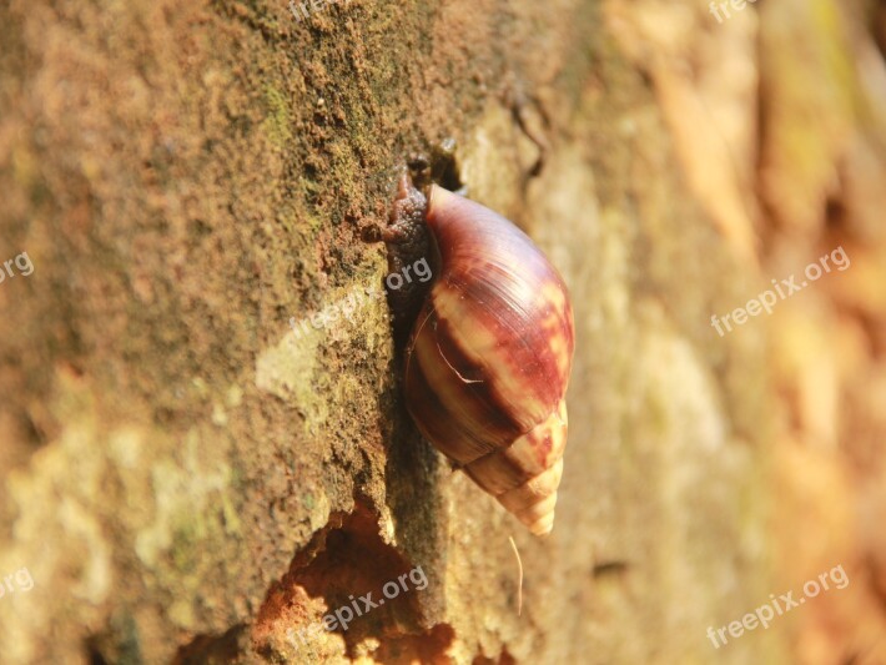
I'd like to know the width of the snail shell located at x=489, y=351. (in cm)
3.0
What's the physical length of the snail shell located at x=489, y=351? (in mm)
62
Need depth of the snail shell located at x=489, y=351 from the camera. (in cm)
25.1
